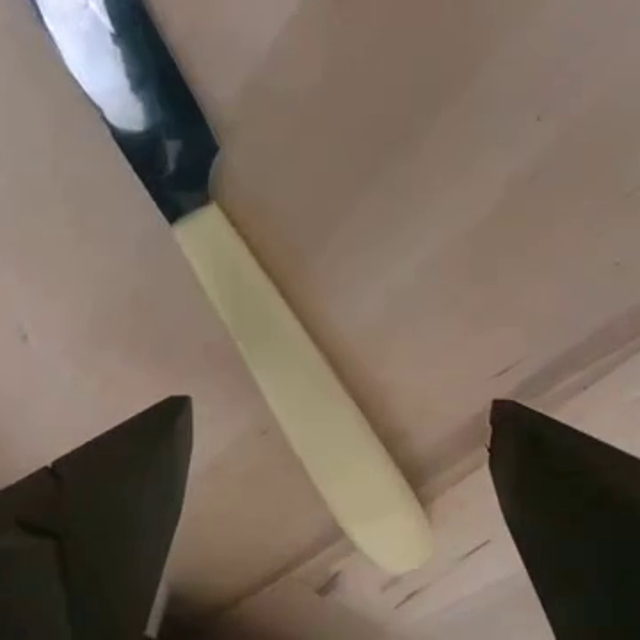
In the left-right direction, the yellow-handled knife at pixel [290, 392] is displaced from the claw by 1.1 centimetres to the left.
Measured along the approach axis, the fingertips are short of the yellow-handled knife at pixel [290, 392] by 1.9 centimetres.
